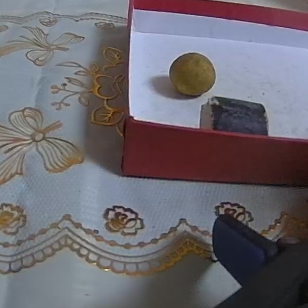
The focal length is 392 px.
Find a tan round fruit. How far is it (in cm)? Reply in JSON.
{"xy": [192, 73], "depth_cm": 23.4}
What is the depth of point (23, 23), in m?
0.34
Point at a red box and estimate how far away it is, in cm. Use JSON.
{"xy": [264, 156], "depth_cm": 17.0}
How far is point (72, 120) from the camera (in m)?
0.22
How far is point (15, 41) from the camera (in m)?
0.31
